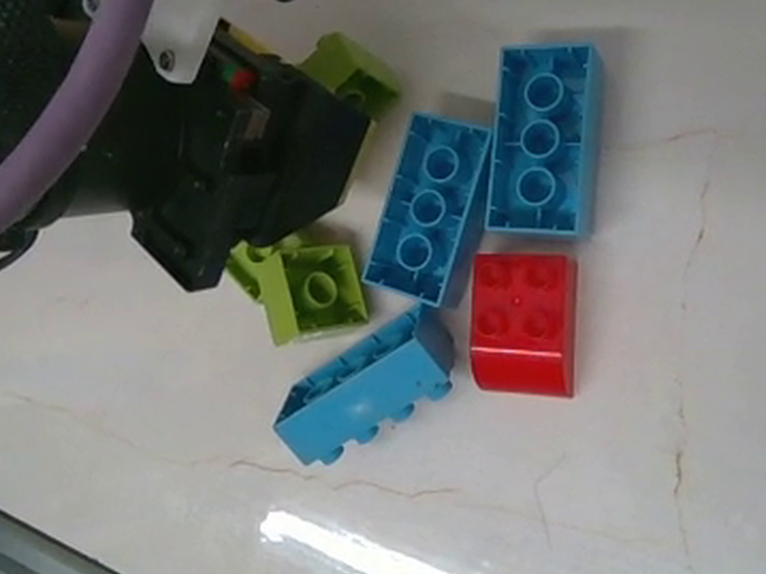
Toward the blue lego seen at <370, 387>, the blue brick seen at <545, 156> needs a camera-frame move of 2 inches left, 3 inches down and 0 inches forward.
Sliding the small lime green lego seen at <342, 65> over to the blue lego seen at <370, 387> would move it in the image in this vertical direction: down.
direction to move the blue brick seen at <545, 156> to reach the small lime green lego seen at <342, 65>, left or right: left
